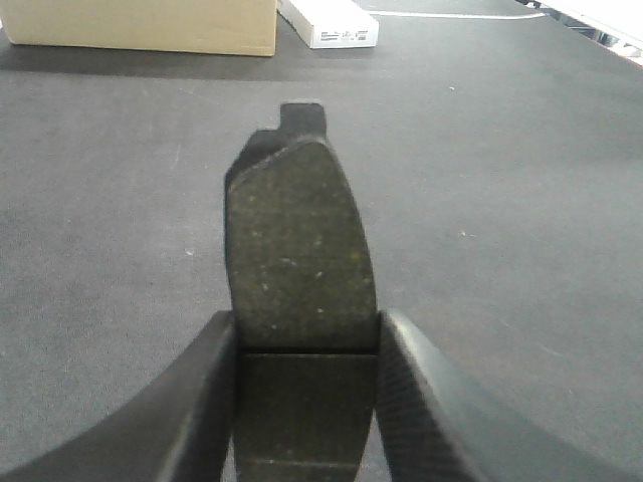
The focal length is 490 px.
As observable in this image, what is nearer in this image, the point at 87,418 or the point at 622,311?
the point at 87,418

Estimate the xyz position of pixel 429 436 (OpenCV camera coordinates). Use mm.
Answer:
(20, 35, 80)

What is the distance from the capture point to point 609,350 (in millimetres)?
402

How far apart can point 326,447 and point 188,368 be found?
45 millimetres

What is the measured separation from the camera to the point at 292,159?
0.111 m

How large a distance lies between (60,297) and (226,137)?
1.025 feet

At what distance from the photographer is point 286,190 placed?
4.39 inches

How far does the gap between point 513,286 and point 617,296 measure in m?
0.095

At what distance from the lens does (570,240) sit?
519 mm

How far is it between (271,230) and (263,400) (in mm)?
40

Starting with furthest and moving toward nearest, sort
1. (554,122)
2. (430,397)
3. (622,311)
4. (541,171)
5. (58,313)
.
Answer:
(554,122), (541,171), (622,311), (58,313), (430,397)

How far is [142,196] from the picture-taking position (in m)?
0.528

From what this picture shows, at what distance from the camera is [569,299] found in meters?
0.446

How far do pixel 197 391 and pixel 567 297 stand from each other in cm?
44.5

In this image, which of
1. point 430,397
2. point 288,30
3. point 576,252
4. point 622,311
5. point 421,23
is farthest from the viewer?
point 421,23

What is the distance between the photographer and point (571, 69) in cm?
97.1

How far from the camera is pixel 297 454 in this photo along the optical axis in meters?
0.118

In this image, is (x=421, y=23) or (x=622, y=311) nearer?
(x=622, y=311)

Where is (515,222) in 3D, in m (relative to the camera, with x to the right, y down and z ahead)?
(0.226, 0.004, 0.540)

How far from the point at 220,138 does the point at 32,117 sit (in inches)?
9.70

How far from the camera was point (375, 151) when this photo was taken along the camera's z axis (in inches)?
25.48

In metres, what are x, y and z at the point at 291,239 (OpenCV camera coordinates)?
(-0.004, 0.005, 0.112)

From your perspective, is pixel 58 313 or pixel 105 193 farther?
pixel 105 193
